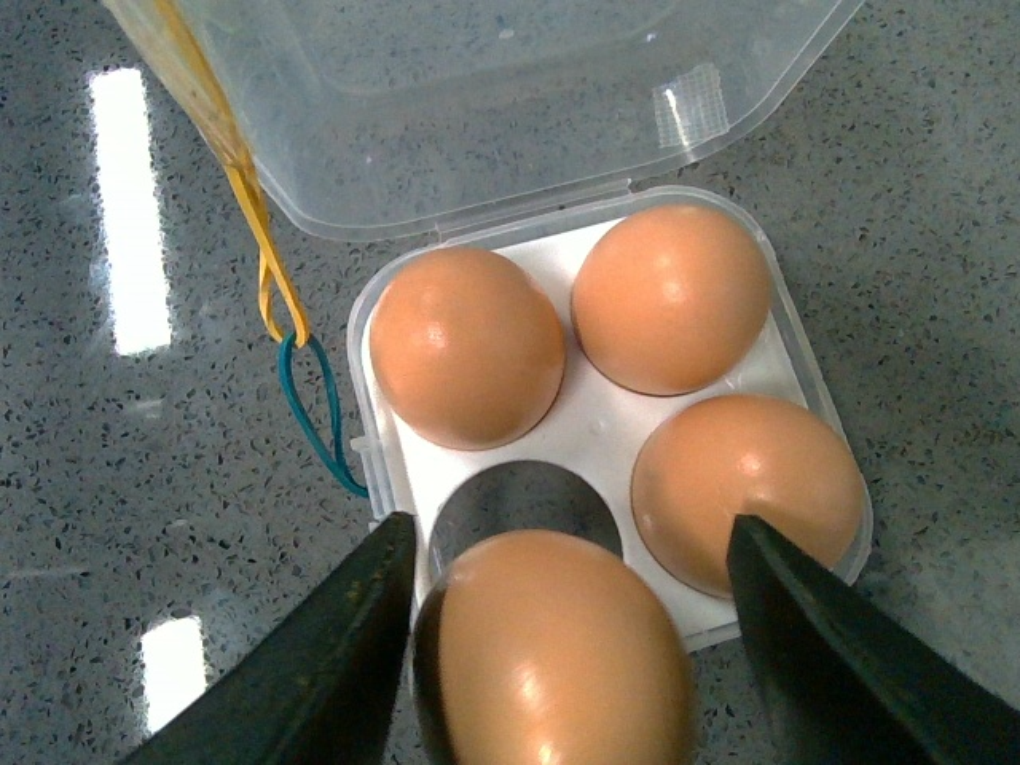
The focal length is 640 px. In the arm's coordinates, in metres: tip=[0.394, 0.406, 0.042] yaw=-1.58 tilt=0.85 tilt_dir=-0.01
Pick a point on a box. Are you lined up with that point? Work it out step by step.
Box: at (598, 427)
Spot straight below the gripper: (560, 532)
Error right in the image ≈ 0.012 m
Error up in the image ≈ 0.027 m
Image right, in the arm's axes = (cos(yaw), sin(yaw)) = (cos(-1.58), sin(-1.58)) = (-0.009, -1.000)
Image up, in the arm's axes = (-sin(yaw), cos(yaw)) = (1.000, -0.009)
Move = error right * image right + error up * image up = 0.012 * (-0.009, -1.000) + 0.027 * (1.000, -0.009) = (0.027, -0.012) m
New position = tip + move = (0.394, 0.406) + (0.027, -0.012) = (0.421, 0.394) m
Length of the move = sqrt(0.027^2 + (-0.012)^2) = 0.030 m
Lined up (within 0.02 m)? 0.030 >= 0.02, so no
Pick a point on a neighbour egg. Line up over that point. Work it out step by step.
Neighbour egg: at (748, 493)
Spot straight below the gripper: (560, 532)
Error right in the image ≈ 0.034 m
Error up in the image ≈ 0.009 m
Image right, in the arm's axes = (cos(yaw), sin(yaw)) = (cos(-1.58), sin(-1.58)) = (-0.009, -1.000)
Image up, in the arm's axes = (-sin(yaw), cos(yaw)) = (1.000, -0.009)
Move = error right * image right + error up * image up = 0.034 * (-0.009, -1.000) + 0.009 * (1.000, -0.009) = (0.009, -0.034) m
New position = tip + move = (0.394, 0.406) + (0.009, -0.034) = (0.403, 0.372) m
Length of the move = sqrt(0.009^2 + (-0.034)^2) = 0.035 m
Lined up before moving (within 0.02 m)? 0.035 >= 0.02, so no
